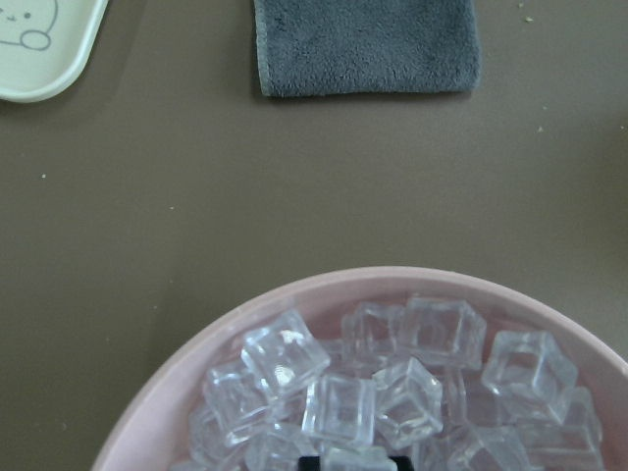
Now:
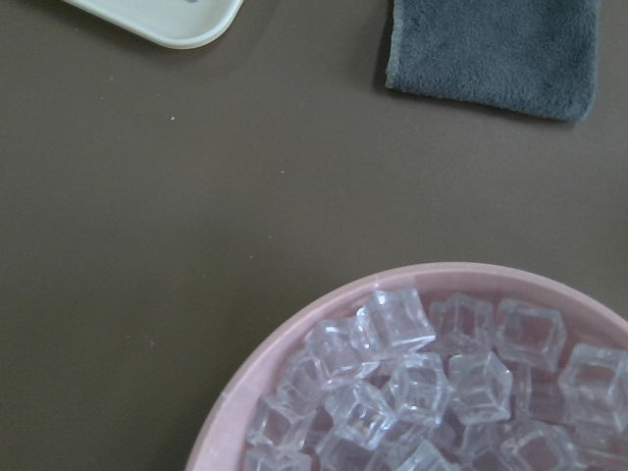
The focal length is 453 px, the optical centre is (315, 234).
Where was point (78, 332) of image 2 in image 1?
out of view
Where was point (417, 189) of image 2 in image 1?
[320, 195]
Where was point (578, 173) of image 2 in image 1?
[484, 141]
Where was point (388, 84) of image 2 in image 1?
[264, 92]
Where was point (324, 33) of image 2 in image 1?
[189, 53]
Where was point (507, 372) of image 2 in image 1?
[433, 378]
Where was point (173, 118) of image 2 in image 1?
[44, 176]
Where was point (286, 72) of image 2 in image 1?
[156, 101]
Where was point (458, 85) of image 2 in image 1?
[337, 78]
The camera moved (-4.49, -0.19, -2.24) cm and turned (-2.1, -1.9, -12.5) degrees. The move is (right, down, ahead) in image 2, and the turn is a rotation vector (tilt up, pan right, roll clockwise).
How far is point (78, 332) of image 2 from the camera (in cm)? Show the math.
In image 1: out of view, so can't triangulate
Estimated depth ≈ 26.2 cm
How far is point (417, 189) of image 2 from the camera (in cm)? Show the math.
In image 1: (320, 195)
Lens distortion: small
Corrected for the turn = (320, 195) rotated by (2.1, 1.9, 12.5) degrees = (345, 182)
Parallax in x = 345 - 417 = -72 px
Pixels from centre = 345 - 315 = 30 px
Depth = (focal length × move right - pixels from centre × move ahead) / parallax = (453 × (-4.49) - 30 × (-2.24)) / (-72) = (-2033.97 - (-67.2)) / (-72) = -1966.77 / (-72) = 27.3 cm
